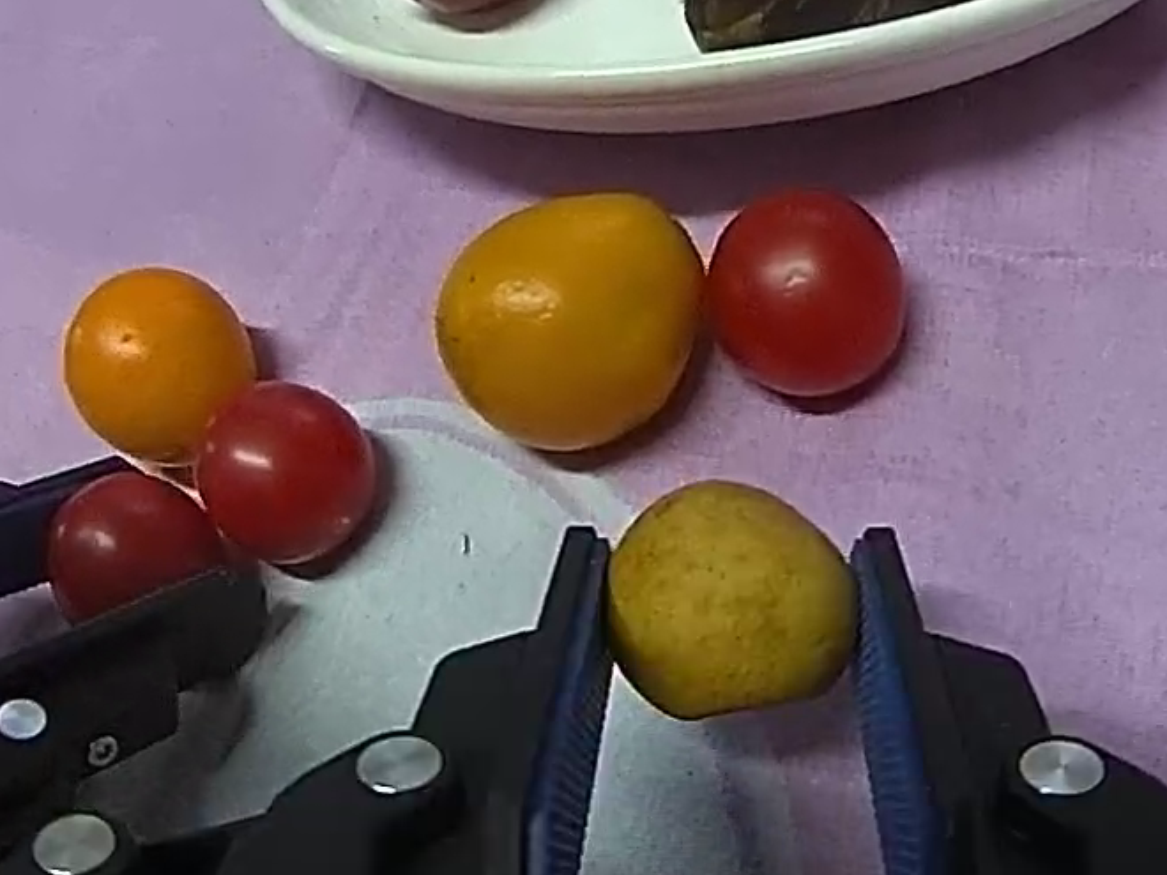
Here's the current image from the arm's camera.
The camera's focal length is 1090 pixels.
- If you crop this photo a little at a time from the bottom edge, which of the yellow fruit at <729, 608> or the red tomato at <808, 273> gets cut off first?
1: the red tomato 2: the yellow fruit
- 2
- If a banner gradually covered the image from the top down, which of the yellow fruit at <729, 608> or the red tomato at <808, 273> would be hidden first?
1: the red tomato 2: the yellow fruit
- 1
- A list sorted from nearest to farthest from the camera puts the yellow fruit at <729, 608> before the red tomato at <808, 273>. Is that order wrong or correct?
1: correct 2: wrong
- 1
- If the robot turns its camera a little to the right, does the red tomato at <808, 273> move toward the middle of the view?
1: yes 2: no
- 1
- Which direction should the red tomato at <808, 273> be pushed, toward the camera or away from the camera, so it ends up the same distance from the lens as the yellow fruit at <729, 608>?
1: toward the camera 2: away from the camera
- 1
